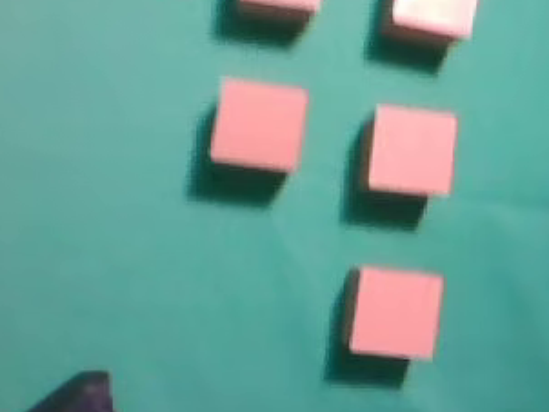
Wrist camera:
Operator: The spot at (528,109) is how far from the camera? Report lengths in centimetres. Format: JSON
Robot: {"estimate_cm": 33.0}
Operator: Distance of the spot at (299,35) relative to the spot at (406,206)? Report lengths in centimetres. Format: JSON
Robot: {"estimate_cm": 7.4}
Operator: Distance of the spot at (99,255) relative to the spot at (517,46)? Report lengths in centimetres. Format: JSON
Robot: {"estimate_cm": 17.1}
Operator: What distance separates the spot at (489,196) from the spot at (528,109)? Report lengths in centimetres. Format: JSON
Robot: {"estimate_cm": 3.7}
